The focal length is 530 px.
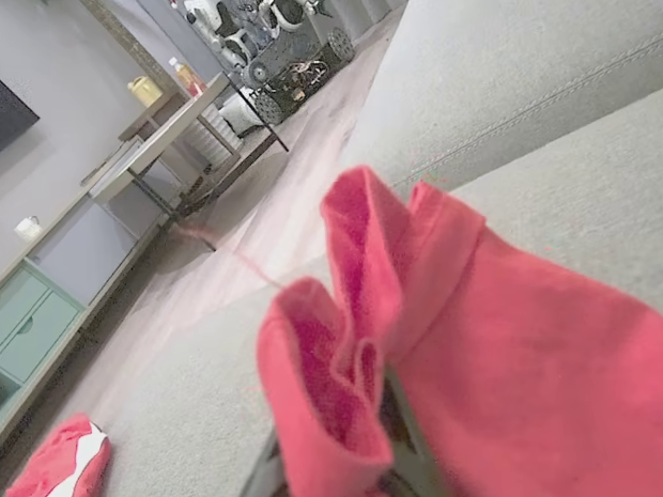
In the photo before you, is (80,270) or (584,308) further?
(80,270)

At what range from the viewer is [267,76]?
3329mm

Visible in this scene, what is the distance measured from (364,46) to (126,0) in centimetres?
171.5

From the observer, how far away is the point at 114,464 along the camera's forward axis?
439mm

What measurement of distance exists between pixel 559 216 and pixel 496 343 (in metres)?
0.182

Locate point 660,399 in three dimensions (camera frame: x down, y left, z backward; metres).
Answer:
(0.035, -0.077, -0.117)

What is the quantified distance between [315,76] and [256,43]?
1.741ft

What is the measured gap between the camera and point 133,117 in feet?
11.279

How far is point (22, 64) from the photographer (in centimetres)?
298.1

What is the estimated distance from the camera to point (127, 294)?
275.3 centimetres

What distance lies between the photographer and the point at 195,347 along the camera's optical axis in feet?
1.729

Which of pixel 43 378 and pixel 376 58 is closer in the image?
pixel 43 378

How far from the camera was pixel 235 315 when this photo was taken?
0.512 metres

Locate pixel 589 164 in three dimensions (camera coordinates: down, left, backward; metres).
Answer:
(-0.047, -0.147, -0.307)

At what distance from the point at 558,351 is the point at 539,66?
0.477 m

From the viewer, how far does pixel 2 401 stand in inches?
77.44

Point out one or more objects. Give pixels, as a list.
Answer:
- red cloth [618, 485]

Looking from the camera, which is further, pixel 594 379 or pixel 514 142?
pixel 514 142
